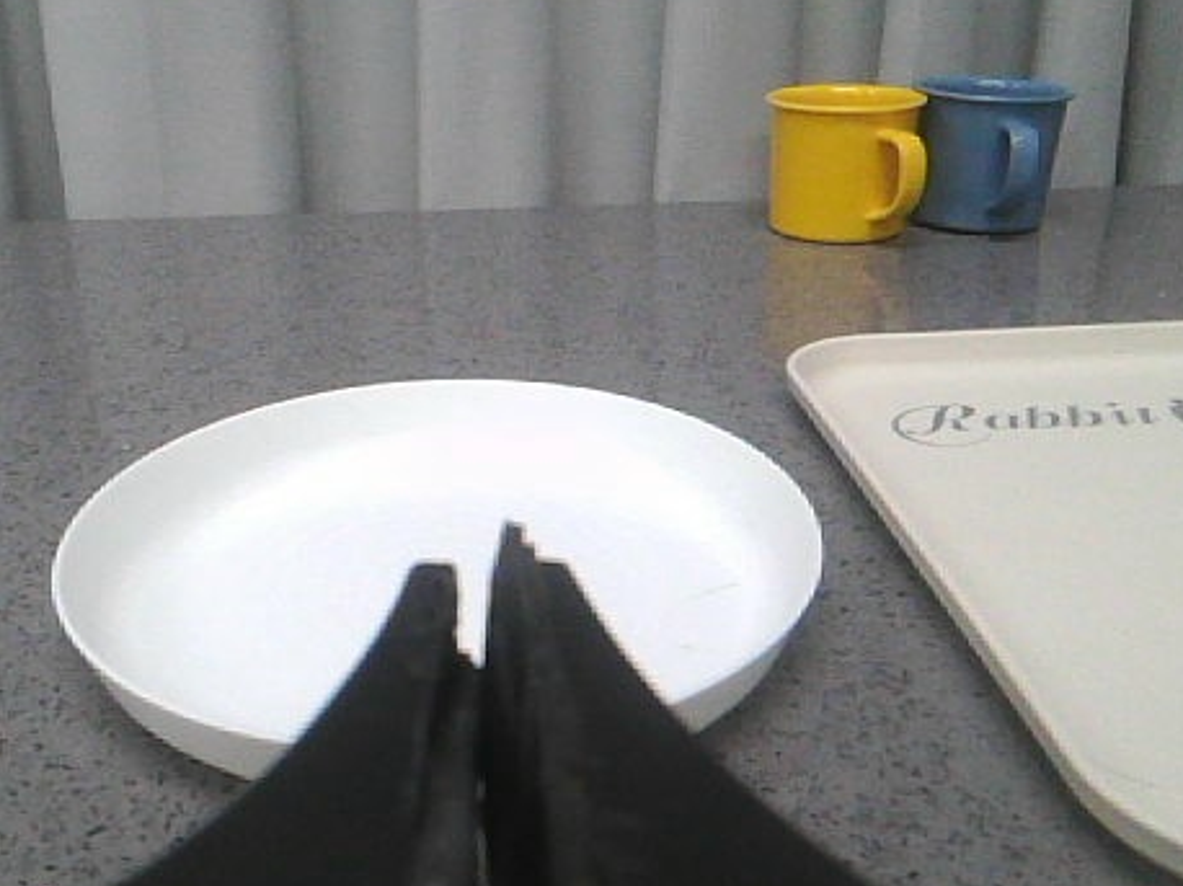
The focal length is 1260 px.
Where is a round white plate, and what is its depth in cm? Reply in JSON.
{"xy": [437, 538], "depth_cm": 35.3}
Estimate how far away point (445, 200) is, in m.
0.729
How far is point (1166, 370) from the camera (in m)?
0.448
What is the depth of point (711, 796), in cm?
7.8
